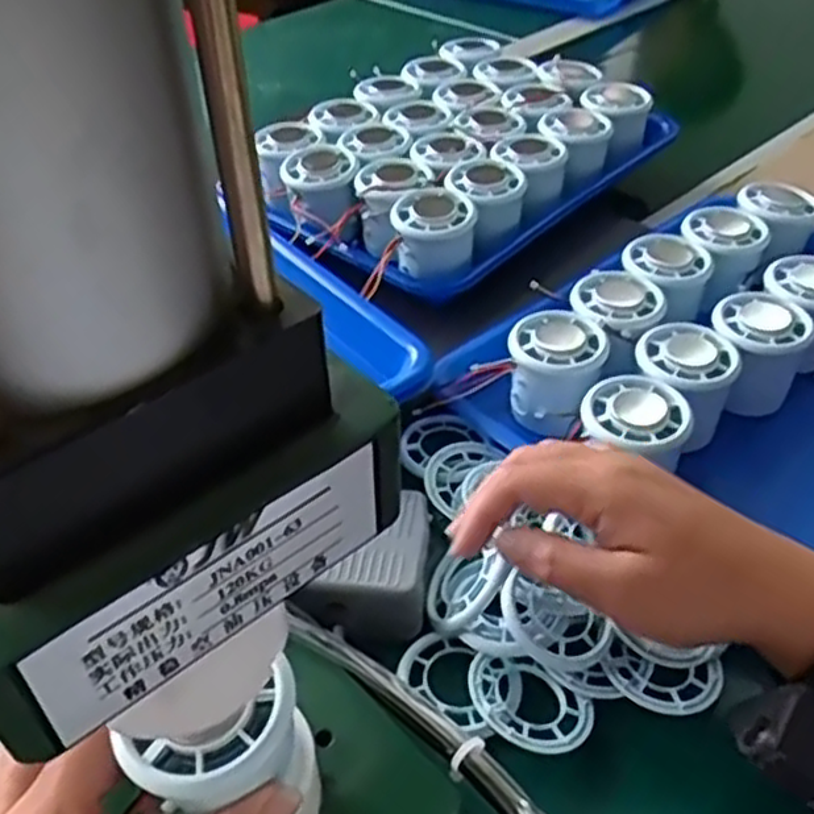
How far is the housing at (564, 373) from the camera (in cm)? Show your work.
Endpoints: (557, 309), (557, 438)
Actual size: about 7.5 cm
Size in the image = 438 - 309 = 129 px
Focal length: about 860 px
Distance = focal length * actual size / size in the image = 860 * 7.5 / 129 = 50.0 cm
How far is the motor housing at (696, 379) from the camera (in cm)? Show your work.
Endpoints: (648, 330), (708, 444)
Actual size: about 7.4 cm
Size in the image = sqrt((708 - 648)^2 + (444 - 330)^2) = 129 px
Distance = focal length * actual size / size in the image = 860 * 7.4 / 129 = 49.3 cm
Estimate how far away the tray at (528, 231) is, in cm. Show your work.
Endpoints: (278, 234), (677, 130)
Actual size: about 31.9 cm
Size in the image = sqrt((677 - 278)^2 + (234 - 130)^2) = 412 px
Distance = focal length * actual size / size in the image = 860 * 31.9 / 412 = 66.6 cm
